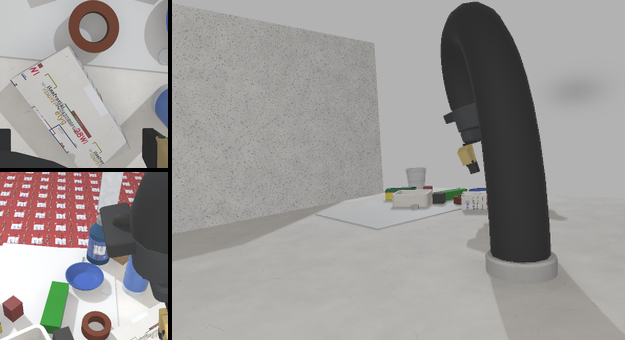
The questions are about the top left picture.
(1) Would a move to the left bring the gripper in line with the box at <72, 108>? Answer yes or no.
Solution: yes
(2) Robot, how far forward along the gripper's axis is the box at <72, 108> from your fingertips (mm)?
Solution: 58 mm
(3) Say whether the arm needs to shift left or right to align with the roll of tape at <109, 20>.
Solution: right
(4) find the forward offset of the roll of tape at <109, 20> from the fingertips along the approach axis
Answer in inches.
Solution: 2.2 in
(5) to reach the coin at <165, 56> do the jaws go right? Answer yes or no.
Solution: yes
